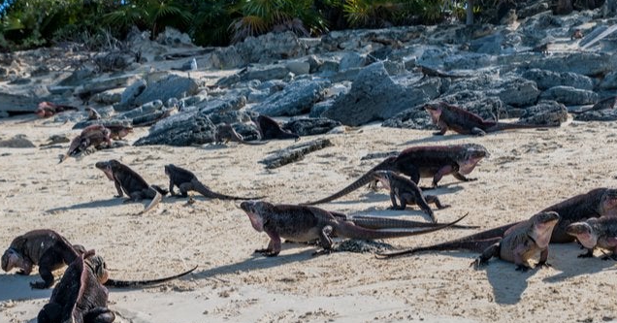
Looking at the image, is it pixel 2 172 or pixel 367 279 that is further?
pixel 2 172

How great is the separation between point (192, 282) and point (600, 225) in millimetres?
2453

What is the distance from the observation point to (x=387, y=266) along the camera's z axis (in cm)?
484

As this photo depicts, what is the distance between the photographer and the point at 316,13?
2426cm

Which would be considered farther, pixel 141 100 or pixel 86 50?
pixel 86 50

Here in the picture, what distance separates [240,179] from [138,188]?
1207 millimetres

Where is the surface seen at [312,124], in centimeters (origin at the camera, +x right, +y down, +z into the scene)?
(6, -53, 1114)

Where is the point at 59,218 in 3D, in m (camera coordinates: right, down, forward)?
(-2.19, 0.50, 6.82)

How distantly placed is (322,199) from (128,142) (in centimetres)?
606

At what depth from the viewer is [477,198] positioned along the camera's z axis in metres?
6.54

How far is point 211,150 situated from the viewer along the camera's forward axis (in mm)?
10355

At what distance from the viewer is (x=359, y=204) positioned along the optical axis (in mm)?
6637

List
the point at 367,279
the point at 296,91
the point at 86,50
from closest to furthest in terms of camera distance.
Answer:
1. the point at 367,279
2. the point at 296,91
3. the point at 86,50

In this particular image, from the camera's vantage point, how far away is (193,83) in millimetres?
16628

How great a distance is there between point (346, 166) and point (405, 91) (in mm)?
3896

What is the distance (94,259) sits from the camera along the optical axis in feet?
15.4

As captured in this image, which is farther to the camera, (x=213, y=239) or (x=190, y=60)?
(x=190, y=60)

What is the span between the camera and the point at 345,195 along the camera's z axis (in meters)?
6.84

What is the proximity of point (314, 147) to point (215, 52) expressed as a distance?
12801 mm

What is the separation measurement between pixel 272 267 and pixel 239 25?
1920 cm

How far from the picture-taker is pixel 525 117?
10.2m

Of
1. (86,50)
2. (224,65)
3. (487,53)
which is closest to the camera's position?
(487,53)

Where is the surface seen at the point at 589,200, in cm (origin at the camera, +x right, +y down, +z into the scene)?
(181, 25, 507)
